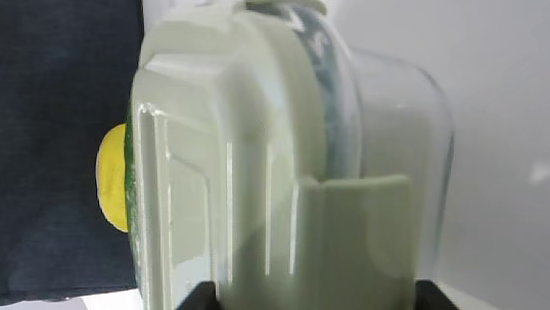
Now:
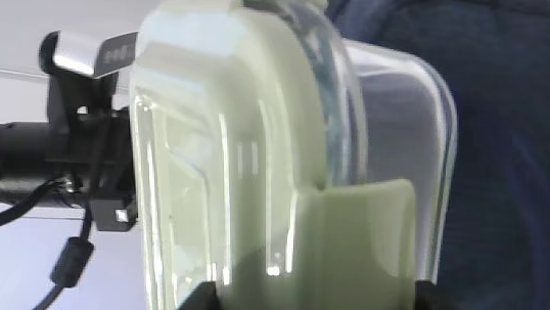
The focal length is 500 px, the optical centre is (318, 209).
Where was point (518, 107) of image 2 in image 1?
out of view
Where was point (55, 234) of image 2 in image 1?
out of view
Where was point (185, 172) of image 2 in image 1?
moved
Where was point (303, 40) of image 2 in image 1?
moved
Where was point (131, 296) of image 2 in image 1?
out of view
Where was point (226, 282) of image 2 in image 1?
moved
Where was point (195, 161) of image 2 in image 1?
moved
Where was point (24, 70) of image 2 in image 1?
out of view
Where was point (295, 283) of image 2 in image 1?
moved
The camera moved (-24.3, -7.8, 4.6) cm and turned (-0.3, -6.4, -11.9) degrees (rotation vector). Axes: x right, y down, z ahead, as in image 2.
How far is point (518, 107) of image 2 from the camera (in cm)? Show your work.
Same point in image 1: out of view, so can't triangulate
Depth ≈ 24.3 cm
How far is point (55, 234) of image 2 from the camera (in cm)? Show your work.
Same point in image 1: out of view, so can't triangulate
Depth ≈ 138.5 cm
